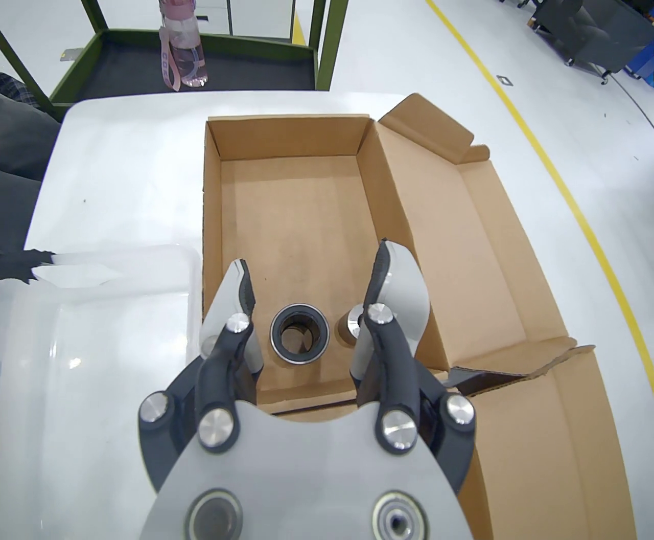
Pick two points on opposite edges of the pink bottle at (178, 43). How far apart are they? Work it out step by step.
Real span ≈ 10.1 cm
Edge pixels: (160, 47), (201, 40)
Span in the image = sqrt((201 - 160)^2 + (47 - 40)^2) = 42 px
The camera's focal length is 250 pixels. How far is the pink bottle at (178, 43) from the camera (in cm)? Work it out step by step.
Distance = focal length * real span / span in the image = 250 * 10.1 / 42 = 60.1 cm
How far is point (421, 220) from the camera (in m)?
0.28
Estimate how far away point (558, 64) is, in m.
2.07
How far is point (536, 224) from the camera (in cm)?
119.6
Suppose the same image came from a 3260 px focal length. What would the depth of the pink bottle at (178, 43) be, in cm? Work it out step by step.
Distance = focal length * real span / span in the image = 3260 * 10.1 / 42 = 784.0 cm
